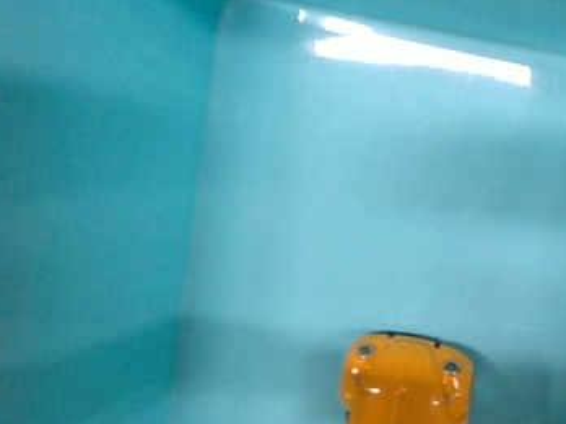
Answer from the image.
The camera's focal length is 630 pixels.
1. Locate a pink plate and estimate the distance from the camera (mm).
No pink plate in view, so I can't say.
2. depth from camera for pixel (233, 283)
Use mm.
Roughly 260 mm from the viewpoint.
3. If I'm looking through this camera, how far away is the glossy bin at (85, 194) in mm?
It's about 204 mm away.
